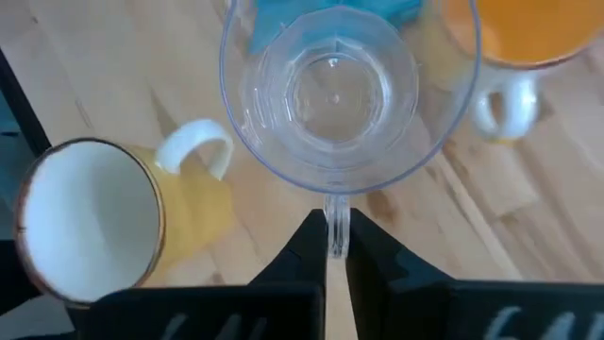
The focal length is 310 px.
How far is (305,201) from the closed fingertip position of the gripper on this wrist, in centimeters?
15.8

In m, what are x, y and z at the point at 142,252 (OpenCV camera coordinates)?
(-0.092, 0.046, 0.168)

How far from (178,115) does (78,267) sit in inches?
6.08

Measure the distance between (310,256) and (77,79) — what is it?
0.351 meters

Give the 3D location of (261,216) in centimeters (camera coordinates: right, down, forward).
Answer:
(-4.1, 4.1, 27.3)

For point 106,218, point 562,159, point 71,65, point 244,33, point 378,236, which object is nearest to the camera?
point 378,236

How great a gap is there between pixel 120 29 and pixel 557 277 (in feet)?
1.460

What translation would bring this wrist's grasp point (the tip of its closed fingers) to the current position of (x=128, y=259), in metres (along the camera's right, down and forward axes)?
(-0.112, 0.032, 0.063)

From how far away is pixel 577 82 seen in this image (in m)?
0.233

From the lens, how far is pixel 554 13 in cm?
15.5

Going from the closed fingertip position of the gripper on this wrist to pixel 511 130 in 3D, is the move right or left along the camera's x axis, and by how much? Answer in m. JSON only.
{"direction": "right", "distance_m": 0.103}

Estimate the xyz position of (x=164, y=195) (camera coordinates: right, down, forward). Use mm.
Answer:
(-78, 14, 166)

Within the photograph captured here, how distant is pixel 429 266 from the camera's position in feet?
0.218

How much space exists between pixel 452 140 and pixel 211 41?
23.0 centimetres

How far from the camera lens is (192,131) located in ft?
0.579

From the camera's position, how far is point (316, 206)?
265 millimetres

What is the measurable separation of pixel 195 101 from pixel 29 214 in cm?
15.2

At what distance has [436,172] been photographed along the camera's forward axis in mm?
249

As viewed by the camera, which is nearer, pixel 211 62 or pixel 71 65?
pixel 211 62

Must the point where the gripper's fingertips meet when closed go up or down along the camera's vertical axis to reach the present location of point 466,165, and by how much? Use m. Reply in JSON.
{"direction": "up", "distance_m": 0.022}

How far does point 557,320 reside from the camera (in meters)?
0.036

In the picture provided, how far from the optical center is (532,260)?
0.239 m

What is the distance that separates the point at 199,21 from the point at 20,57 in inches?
8.04

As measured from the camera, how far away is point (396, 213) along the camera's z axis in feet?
0.834

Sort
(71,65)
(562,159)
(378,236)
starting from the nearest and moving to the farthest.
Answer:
(378,236), (562,159), (71,65)

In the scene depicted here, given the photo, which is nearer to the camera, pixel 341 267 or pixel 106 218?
pixel 341 267

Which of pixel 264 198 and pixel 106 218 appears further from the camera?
pixel 264 198
